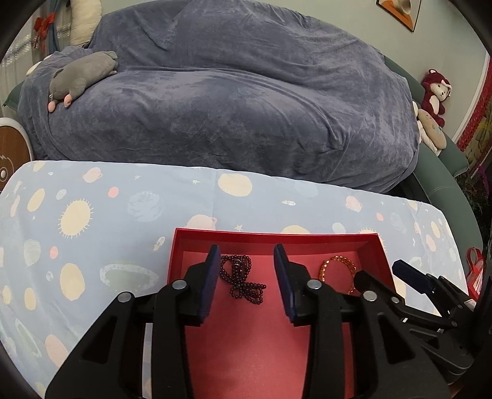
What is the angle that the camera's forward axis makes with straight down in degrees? 41
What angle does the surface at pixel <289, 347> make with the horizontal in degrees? 2
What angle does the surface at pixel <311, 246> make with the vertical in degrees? 1
